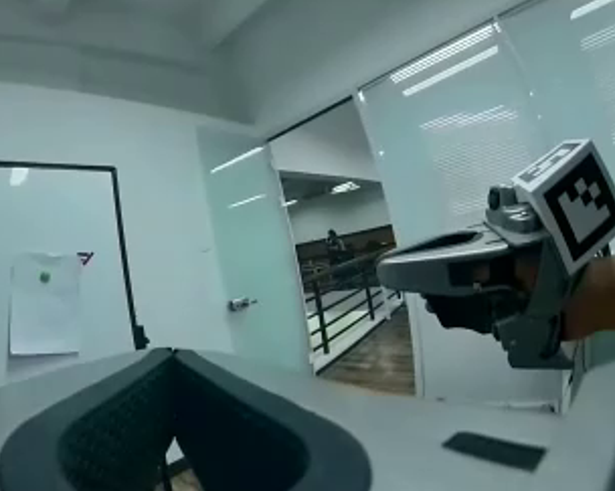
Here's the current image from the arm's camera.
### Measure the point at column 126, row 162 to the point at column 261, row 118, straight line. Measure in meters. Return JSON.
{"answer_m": 1.576}

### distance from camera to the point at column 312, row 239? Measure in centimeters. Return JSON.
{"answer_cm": 338.5}

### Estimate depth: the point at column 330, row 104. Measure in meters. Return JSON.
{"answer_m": 2.502}

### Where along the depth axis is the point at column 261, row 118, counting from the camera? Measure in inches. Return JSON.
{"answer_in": 112.3}

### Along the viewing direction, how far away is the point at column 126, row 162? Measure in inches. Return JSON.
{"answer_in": 65.3}

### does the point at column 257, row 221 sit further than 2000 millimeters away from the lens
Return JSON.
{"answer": true}

